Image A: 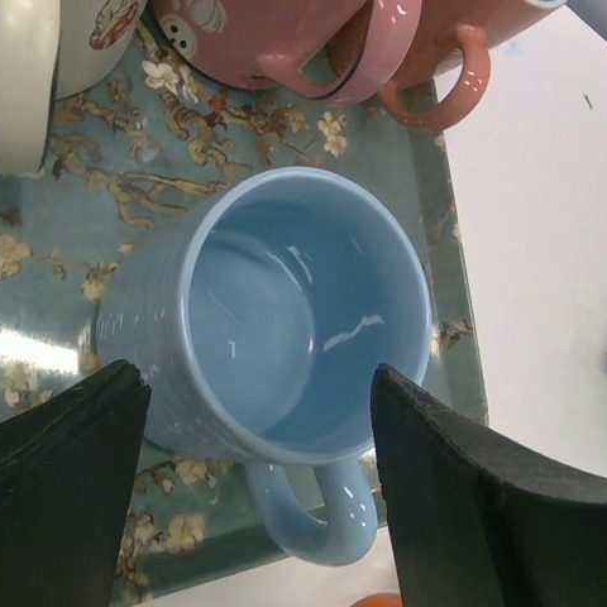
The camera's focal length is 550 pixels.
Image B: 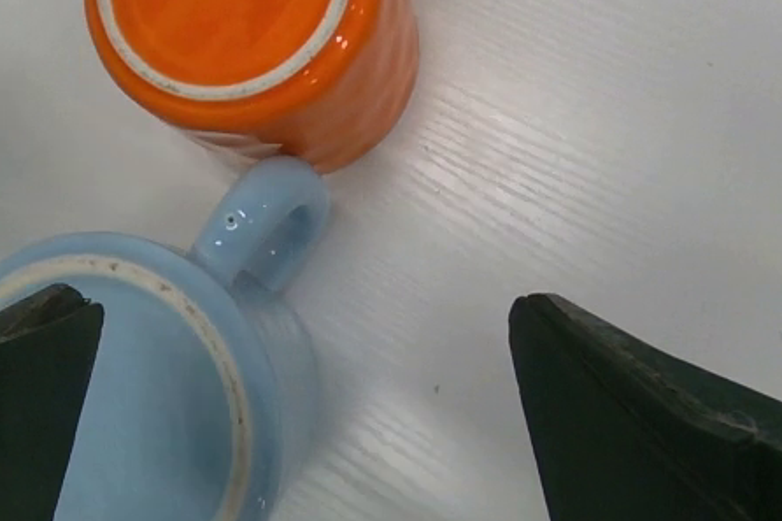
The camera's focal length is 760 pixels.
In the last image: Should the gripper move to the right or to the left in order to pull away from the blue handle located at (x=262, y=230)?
right

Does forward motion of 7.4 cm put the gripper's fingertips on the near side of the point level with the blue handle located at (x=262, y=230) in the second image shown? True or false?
False.

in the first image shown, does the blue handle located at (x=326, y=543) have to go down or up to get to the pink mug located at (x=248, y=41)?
up

